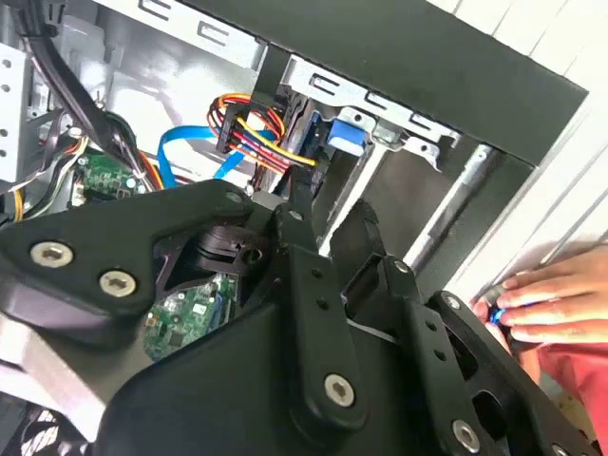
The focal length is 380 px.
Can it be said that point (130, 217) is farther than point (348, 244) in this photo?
No

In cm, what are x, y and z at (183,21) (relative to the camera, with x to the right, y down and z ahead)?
(-4.4, -7.7, 14.0)

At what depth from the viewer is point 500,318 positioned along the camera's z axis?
0.407m

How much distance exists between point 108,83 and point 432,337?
0.847 ft

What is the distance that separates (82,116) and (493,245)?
392 mm

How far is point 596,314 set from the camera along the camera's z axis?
0.357 meters

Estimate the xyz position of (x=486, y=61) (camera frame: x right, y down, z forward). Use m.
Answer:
(0.073, -0.065, 0.148)

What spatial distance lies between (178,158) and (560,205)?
384mm

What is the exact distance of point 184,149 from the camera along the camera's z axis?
1.109 feet

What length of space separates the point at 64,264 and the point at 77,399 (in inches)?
0.88

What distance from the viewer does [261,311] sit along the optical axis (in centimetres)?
8.1

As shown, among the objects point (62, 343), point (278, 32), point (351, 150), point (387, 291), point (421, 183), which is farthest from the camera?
point (421, 183)

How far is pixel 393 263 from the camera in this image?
126 millimetres

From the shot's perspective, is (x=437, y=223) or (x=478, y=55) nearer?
(x=478, y=55)

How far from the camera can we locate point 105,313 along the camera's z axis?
0.061 meters

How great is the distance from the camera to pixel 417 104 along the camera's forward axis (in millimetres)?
155

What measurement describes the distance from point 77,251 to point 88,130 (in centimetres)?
17.0

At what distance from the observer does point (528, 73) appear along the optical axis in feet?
0.494

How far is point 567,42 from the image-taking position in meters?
0.310

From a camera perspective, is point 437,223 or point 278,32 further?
point 437,223

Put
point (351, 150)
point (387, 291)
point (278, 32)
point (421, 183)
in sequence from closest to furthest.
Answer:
1. point (387, 291)
2. point (278, 32)
3. point (351, 150)
4. point (421, 183)

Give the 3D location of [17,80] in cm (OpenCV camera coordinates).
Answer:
(-11.7, -6.0, 15.3)

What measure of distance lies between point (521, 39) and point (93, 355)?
37.1cm
